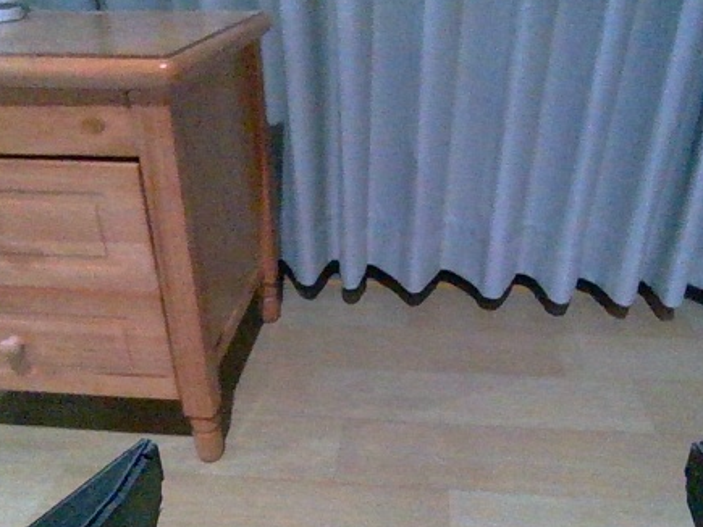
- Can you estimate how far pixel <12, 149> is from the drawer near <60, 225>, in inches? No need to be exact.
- 3 inches.
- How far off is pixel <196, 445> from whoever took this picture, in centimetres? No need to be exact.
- 83 centimetres.
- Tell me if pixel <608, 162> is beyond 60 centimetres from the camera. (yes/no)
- Yes.
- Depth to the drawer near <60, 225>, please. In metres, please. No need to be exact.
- 0.69 metres.
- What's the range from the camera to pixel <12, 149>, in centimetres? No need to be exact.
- 65 centimetres.
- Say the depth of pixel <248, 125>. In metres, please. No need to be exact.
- 0.93 metres.
